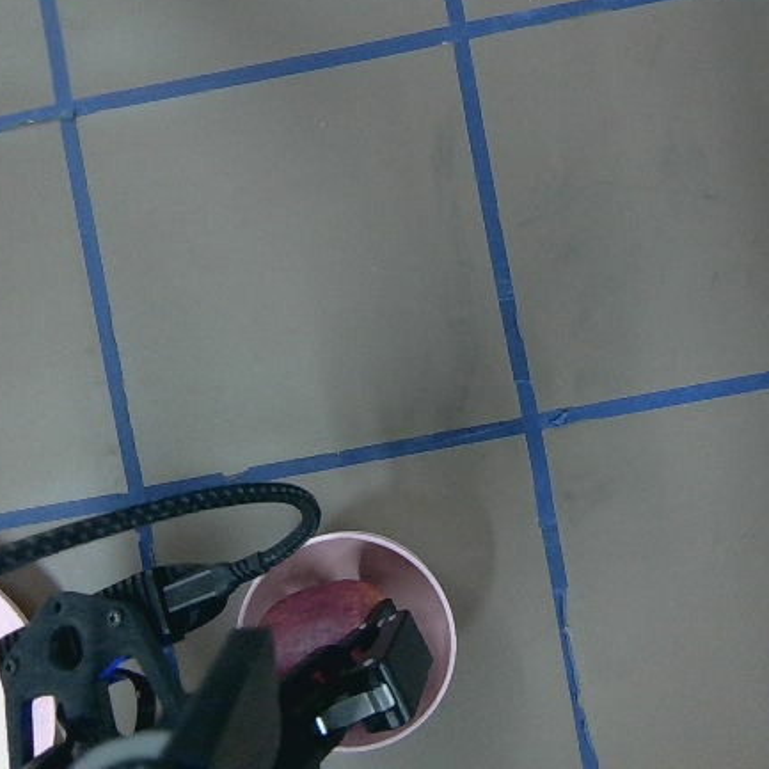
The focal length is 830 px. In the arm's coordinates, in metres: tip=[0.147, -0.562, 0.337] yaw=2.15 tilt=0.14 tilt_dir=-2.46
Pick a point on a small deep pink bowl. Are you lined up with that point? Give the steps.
Small deep pink bowl: pixel (332, 556)
Spot straight below the gripper: (494, 462)
Error right in the picture ≈ -0.096 m
Error up in the picture ≈ -0.051 m
Picture right, in the arm's axes = (cos(yaw), sin(yaw)) = (cos(2.15), sin(2.15)) = (-0.547, 0.837)
Picture up, in the arm's axes = (-sin(yaw), cos(yaw)) = (-0.837, -0.547)
Move = error right × picture right + error up × picture up = -0.096 × (-0.547, 0.837) + (-0.051) × (-0.837, -0.547) = (0.095, -0.052) m
New position = tip + move = (0.147, -0.562) + (0.095, -0.052) = (0.242, -0.614) m
Length of the move = √(0.095² + (-0.052)²) = 0.108 m
Lined up (within 0.02 m)? 0.108 ≥ 0.02, so no
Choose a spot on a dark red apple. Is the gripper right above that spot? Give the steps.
Dark red apple: pixel (311, 618)
Spot straight below the gripper: (494, 462)
Error right in the picture ≈ -0.099 m
Error up in the picture ≈ -0.073 m
Picture right, in the arm's axes = (cos(yaw), sin(yaw)) = (cos(2.15), sin(2.15)) = (-0.547, 0.837)
Picture up, in the arm's axes = (-sin(yaw), cos(yaw)) = (-0.837, -0.547)
Move = error right × picture right + error up × picture up = -0.099 × (-0.547, 0.837) + (-0.073) × (-0.837, -0.547) = (0.115, -0.043) m
New position = tip + move = (0.147, -0.562) + (0.115, -0.043) = (0.262, -0.605) m
Length of the move = √(0.115² + (-0.043)²) = 0.123 m
Lined up (within 0.02 m)? 0.123 ≥ 0.02, so no
